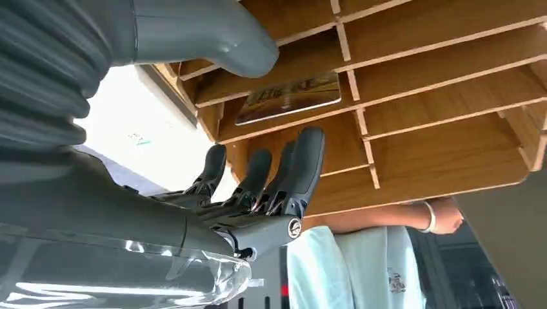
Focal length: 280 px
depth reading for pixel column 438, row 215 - 53.3 cm
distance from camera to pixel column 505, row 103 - 16.1 cm
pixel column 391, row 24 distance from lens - 14.9 cm
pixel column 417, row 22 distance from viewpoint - 14.3 cm
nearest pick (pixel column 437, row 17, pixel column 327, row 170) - Pixel column 437, row 17
